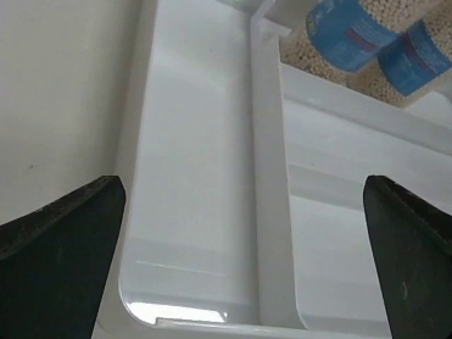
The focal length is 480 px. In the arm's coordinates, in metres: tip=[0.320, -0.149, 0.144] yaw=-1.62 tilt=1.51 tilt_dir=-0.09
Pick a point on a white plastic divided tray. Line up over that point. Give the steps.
White plastic divided tray: pixel (247, 154)
Where the gripper would land: (110, 293)
Gap right in the picture ≈ 0.075 m
Gap up in the picture ≈ 0.106 m
Picture right, in the arm's axes = (cos(yaw), sin(yaw)) = (cos(-1.62), sin(-1.62)) = (-0.049, -0.999)
Picture up, in the arm's axes = (-sin(yaw), cos(yaw)) = (0.999, -0.049)
Move = gap right · picture right + gap up · picture up = 0.075 · (-0.049, -0.999) + 0.106 · (0.999, -0.049) = (0.102, -0.080) m
Goal = tip + move = (0.320, -0.149) + (0.102, -0.080) = (0.422, -0.229) m
Distance to move = √(0.102² + (-0.080)²) = 0.130 m
Lined up before the move (within 0.02 m)? 0.130 ≥ 0.02, so no
